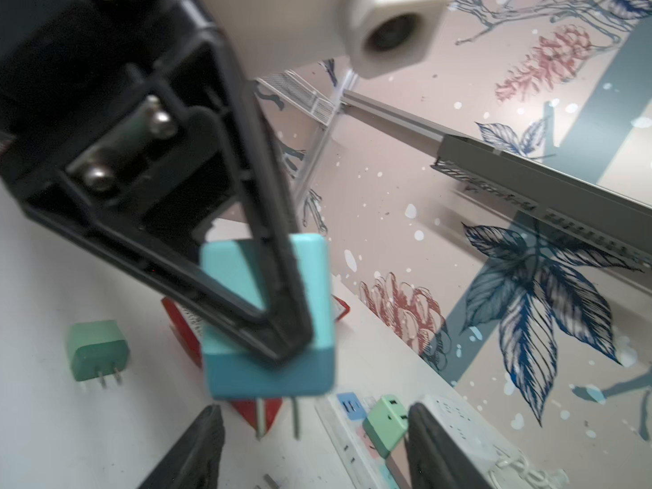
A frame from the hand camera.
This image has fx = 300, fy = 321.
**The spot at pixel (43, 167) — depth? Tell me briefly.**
Roughly 7.0 cm.

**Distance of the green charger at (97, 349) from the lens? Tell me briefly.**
Approximately 26.4 cm.

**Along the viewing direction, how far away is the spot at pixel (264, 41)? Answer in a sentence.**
I'd estimate 11.0 cm.

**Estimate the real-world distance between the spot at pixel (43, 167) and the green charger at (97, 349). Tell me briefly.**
Estimated: 26.2 cm.

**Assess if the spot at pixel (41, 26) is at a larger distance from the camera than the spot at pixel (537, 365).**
no

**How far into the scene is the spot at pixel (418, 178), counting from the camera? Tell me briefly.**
75.6 cm or so.

